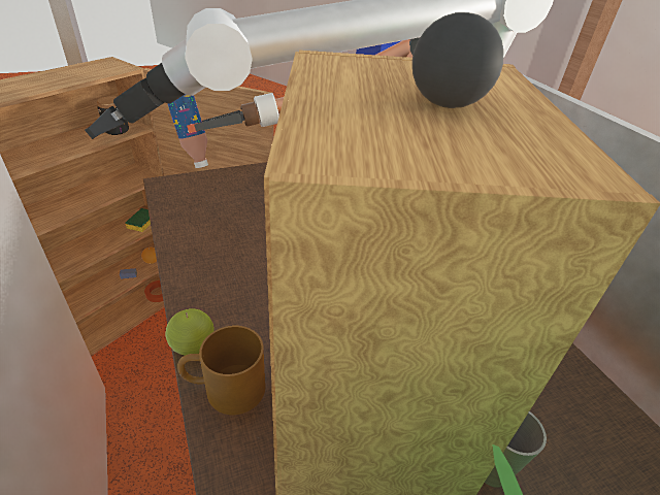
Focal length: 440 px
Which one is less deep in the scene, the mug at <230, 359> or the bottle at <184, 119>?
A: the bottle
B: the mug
B: the mug

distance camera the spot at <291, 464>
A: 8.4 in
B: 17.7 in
B: 17.7 in

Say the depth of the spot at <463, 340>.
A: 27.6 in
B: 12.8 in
B: 12.8 in

